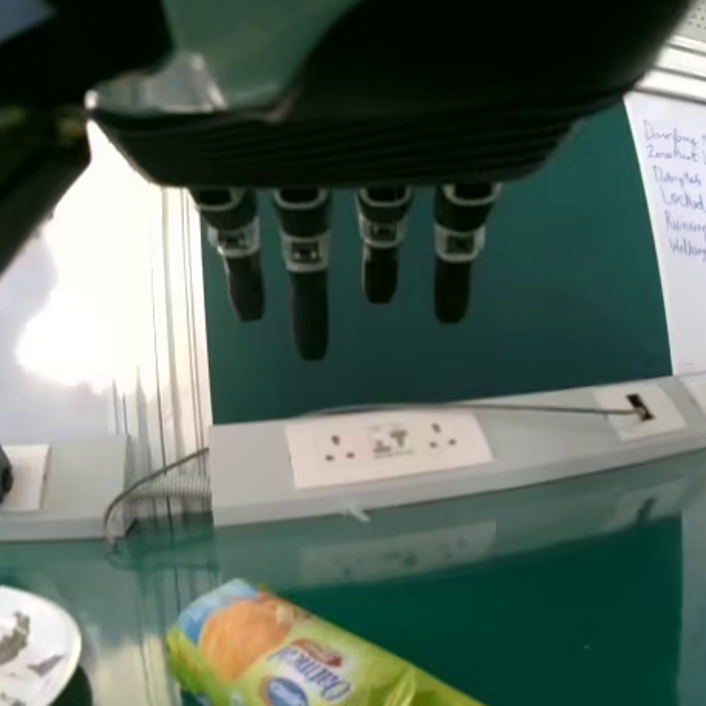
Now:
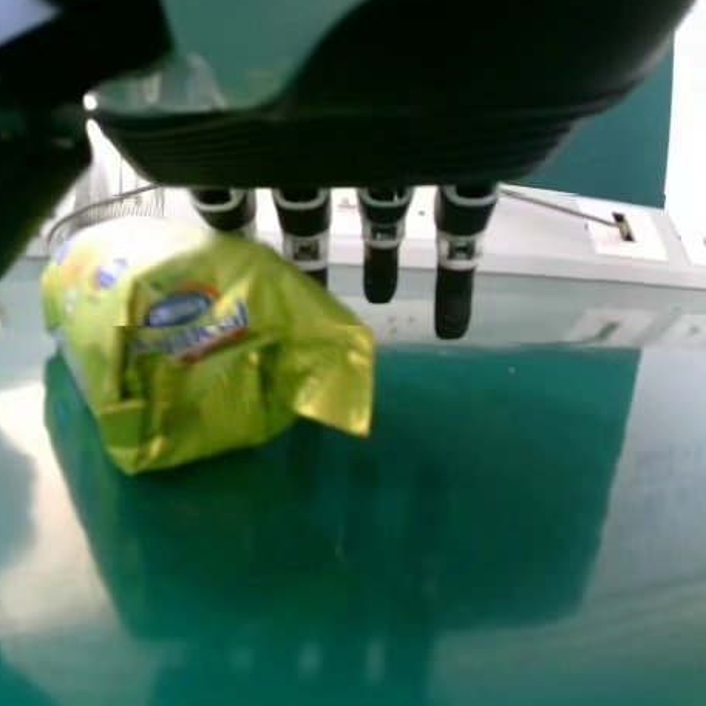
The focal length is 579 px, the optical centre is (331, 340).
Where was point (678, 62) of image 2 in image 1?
[656, 232]
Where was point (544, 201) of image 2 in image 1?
[563, 407]
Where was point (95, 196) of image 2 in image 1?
[141, 470]
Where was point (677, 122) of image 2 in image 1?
[667, 289]
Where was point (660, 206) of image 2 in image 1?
[669, 373]
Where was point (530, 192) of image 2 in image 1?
[548, 399]
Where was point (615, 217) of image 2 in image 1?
[631, 400]
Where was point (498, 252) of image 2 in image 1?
[530, 465]
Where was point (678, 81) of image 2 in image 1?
[660, 249]
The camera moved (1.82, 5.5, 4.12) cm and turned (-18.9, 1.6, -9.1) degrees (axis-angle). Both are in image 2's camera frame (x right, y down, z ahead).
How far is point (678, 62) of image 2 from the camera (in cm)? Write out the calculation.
Match in image 1: (656, 232)
Lens distortion: too large to triangulate
Depth by eye ≈ 66.6 cm
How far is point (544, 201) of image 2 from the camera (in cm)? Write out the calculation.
Match in image 1: (563, 407)
Lens distortion: too large to triangulate
Depth by eye ≈ 62.1 cm
